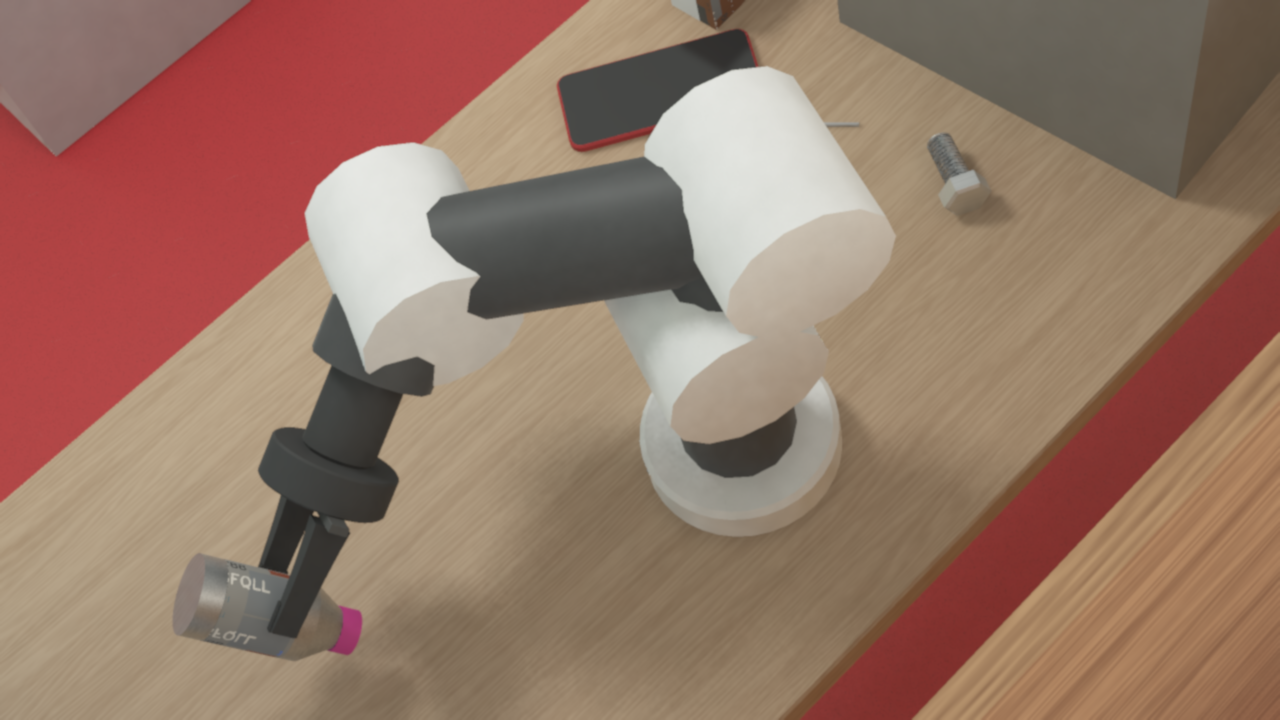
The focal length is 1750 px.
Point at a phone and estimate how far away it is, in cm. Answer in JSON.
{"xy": [644, 87], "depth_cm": 136.3}
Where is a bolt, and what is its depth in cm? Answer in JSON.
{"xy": [956, 177], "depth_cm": 124.5}
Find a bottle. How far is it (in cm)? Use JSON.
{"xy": [248, 610], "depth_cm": 107.8}
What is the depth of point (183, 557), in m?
1.235
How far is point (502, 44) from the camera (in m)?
2.336
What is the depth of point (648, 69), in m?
1.371
